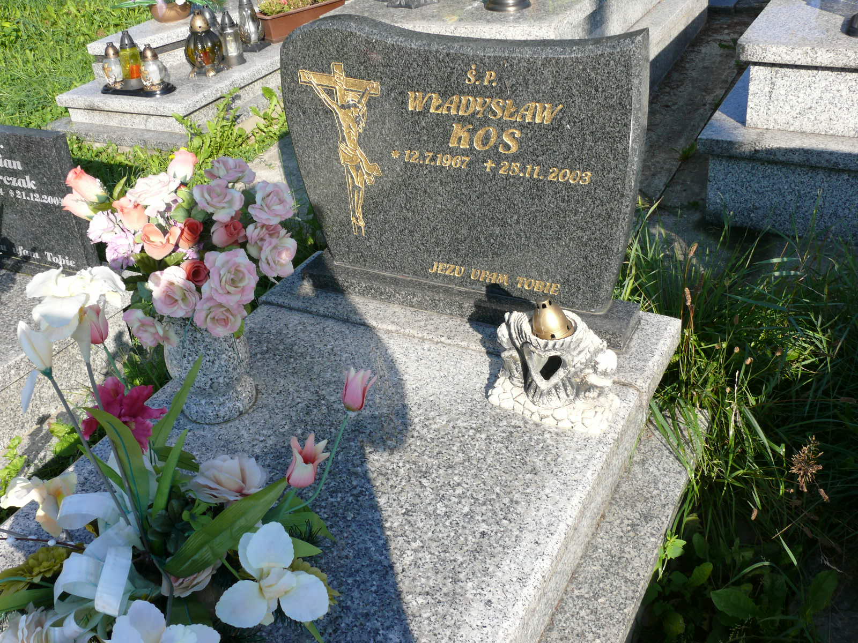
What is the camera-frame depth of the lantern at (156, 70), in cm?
397.1
